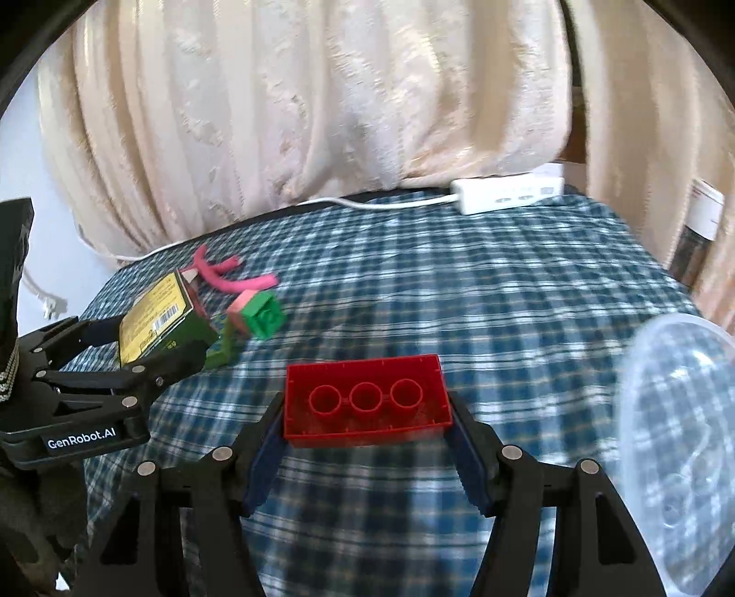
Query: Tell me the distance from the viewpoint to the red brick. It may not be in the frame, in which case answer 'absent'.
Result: Roughly 10.8cm
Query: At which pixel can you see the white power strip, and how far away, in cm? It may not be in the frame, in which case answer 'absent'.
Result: (507, 193), 33.1cm
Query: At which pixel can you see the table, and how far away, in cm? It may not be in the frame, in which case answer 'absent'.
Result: (459, 294), 23.7cm
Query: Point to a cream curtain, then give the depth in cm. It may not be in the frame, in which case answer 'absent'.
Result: (367, 101), 28.4cm
